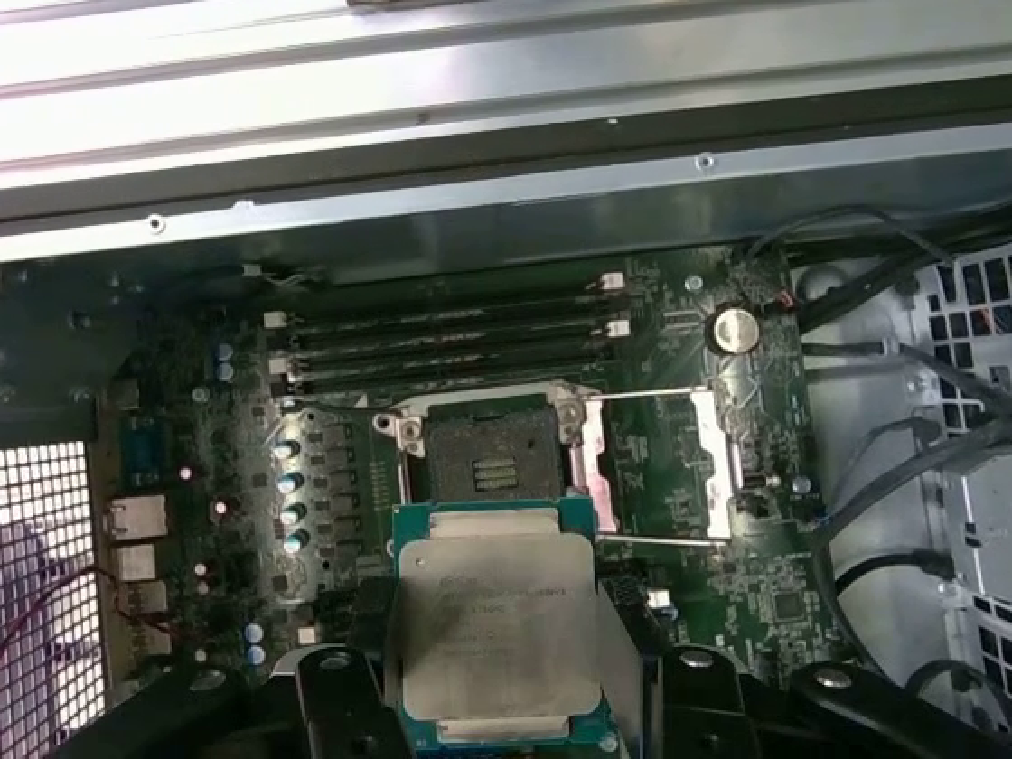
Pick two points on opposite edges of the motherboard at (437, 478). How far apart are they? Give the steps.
True size: about 30.3 cm
Endpoints: (119, 491), (814, 463)
Size in pixels = sqrt((814 - 119)^2 + (491 - 463)^2) = 696 px
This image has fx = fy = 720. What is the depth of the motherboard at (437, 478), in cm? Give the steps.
Depth = focal length * true size / size in pixels = 720 * 30.3 / 696 = 31.3 cm
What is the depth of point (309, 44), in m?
0.363
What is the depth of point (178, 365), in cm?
32.6
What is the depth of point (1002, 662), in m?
0.302
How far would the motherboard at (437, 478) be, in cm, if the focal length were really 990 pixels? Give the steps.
Depth = focal length * true size / size in pixels = 990 * 30.3 / 696 = 43.1 cm
